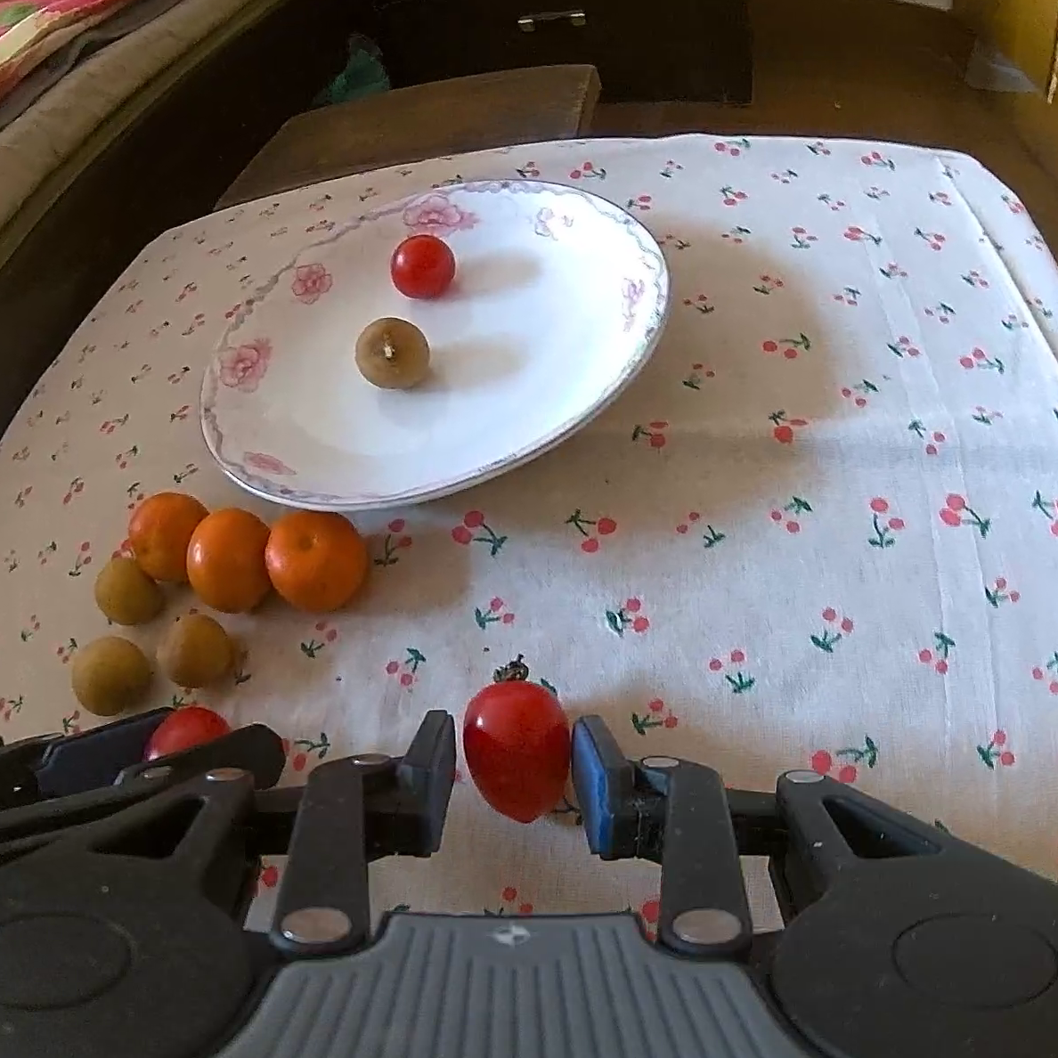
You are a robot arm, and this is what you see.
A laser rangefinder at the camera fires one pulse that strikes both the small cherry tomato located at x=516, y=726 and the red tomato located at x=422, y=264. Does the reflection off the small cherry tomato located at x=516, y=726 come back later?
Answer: No
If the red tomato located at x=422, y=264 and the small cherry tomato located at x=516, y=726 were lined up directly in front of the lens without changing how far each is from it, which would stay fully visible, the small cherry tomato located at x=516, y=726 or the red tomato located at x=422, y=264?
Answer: The small cherry tomato
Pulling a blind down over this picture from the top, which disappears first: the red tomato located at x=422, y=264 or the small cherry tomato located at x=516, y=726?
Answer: The red tomato
